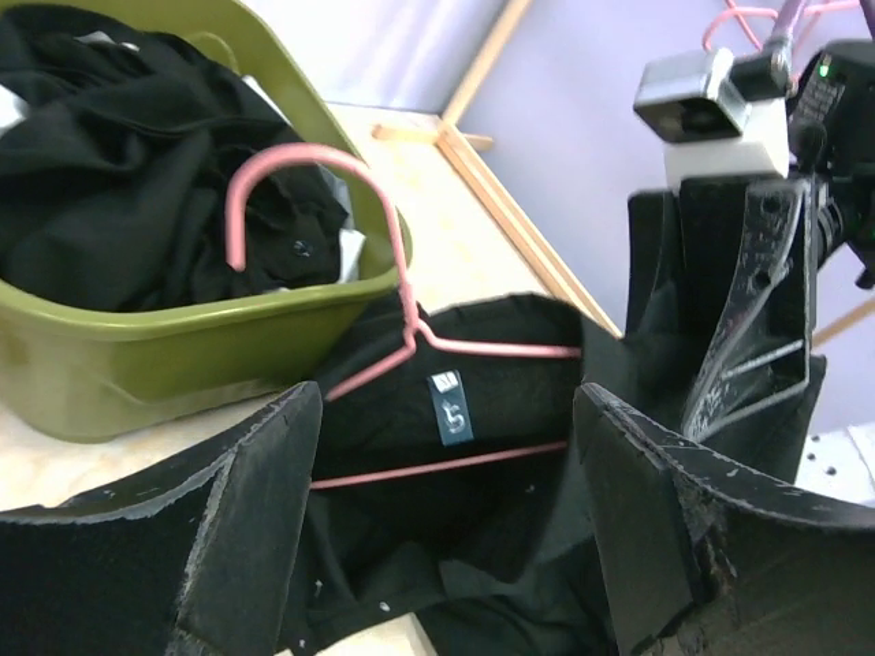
By how much, and which way, is the olive-green container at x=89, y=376 off to the side of the gripper? [cm] Answer in JSON. Use signs: + is left. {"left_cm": 19.4}
Quick check: fingertips to the olive-green container, along the approach axis, how far? [cm] Answer in JSON. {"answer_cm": 8.1}
